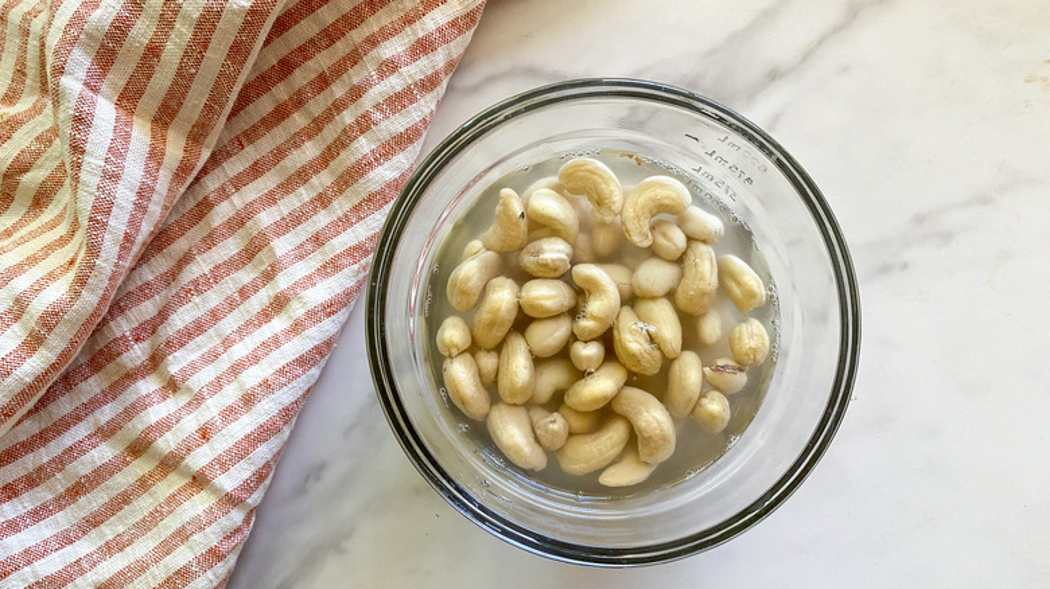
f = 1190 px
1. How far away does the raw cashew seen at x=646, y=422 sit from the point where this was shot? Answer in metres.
~0.38 m
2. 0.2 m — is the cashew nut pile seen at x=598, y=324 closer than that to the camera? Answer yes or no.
No
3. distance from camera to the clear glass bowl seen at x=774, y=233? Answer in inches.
~16 in
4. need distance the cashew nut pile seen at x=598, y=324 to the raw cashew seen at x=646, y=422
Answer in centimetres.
~3 cm
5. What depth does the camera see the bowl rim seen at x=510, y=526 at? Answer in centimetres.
~38 cm
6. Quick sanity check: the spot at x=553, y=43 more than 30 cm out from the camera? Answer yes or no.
Yes
